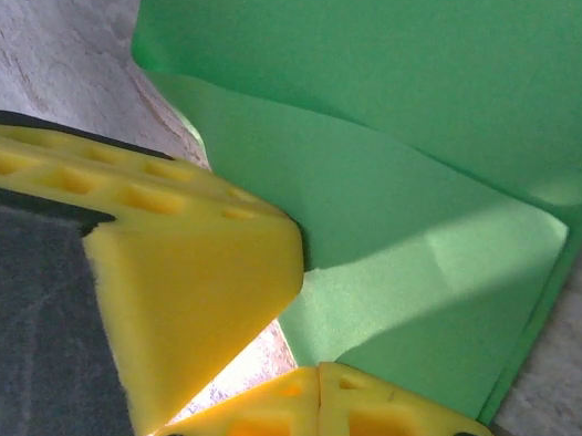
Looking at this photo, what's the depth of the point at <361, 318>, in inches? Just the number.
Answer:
3.1
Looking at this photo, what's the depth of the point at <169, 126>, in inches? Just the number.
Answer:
4.4
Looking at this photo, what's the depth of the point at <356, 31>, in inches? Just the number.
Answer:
2.5
